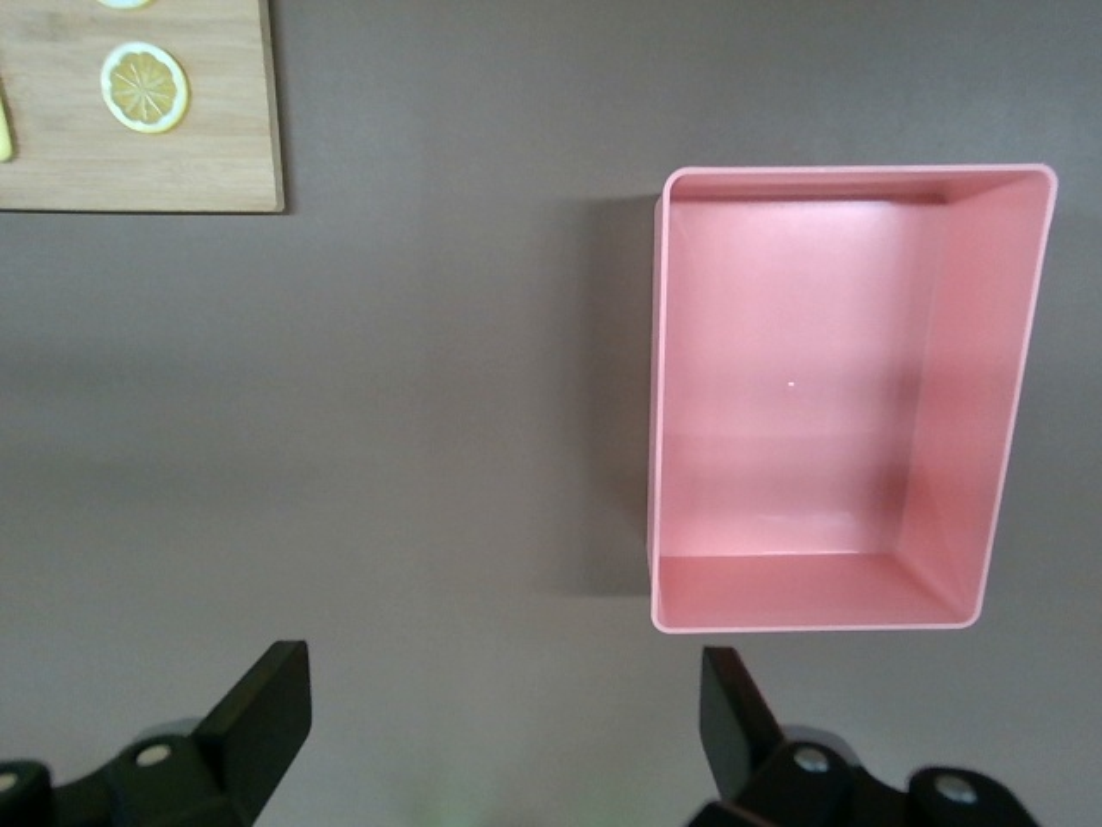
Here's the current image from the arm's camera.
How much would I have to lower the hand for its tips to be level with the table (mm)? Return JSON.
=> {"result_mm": 383}
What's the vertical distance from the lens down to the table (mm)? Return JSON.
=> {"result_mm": 525}
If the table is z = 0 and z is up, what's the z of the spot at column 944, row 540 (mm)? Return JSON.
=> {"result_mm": 56}
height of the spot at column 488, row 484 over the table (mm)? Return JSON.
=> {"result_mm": 0}
